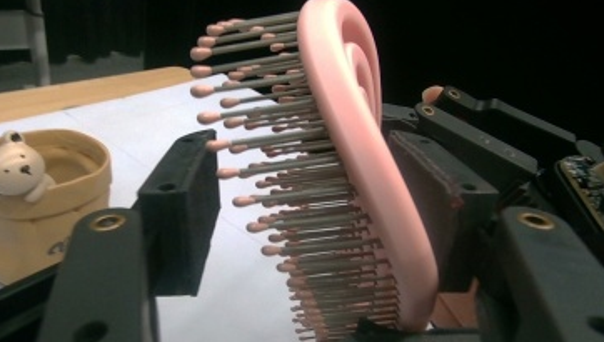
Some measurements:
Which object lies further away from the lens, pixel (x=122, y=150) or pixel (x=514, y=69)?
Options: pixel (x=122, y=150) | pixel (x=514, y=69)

pixel (x=514, y=69)

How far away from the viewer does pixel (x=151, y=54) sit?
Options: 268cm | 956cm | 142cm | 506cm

142cm

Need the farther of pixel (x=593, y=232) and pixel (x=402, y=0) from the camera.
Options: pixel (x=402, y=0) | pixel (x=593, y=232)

pixel (x=402, y=0)

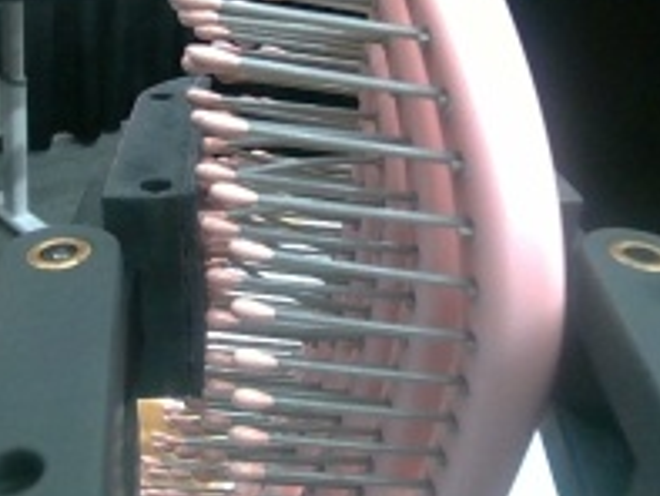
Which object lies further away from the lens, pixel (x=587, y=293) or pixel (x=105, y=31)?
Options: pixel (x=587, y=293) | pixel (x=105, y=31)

pixel (x=105, y=31)

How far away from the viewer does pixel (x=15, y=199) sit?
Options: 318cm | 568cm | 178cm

178cm

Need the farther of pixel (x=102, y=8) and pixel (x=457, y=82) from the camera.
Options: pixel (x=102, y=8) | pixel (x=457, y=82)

pixel (x=102, y=8)

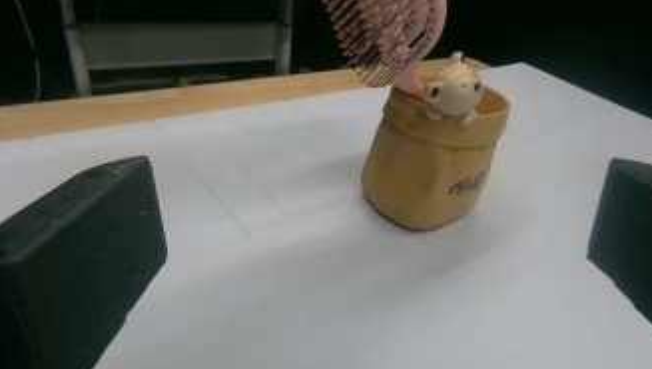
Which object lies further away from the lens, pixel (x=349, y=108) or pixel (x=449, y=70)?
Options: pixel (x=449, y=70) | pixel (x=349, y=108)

pixel (x=349, y=108)

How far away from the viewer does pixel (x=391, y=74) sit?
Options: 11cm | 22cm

22cm

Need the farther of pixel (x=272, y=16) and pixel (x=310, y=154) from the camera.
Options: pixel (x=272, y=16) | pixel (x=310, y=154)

pixel (x=272, y=16)

